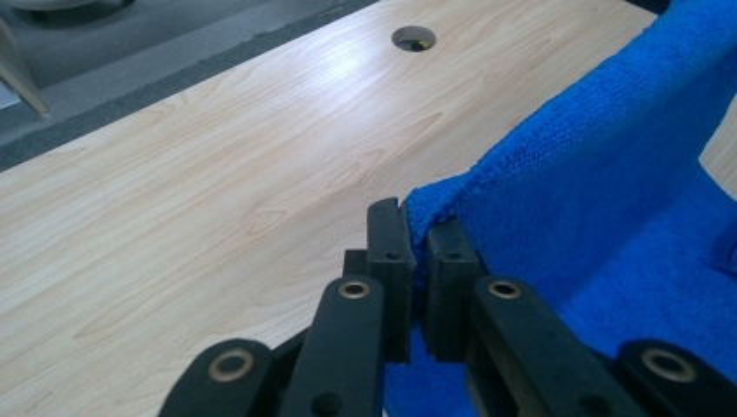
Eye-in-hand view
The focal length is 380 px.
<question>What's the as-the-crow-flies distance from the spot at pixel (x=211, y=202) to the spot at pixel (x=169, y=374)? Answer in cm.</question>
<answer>13</answer>
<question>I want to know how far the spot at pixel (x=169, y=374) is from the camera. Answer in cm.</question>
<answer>23</answer>
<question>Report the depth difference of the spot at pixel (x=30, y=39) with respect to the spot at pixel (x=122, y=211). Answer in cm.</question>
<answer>110</answer>
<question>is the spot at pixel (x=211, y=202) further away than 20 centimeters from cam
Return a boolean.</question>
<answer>True</answer>
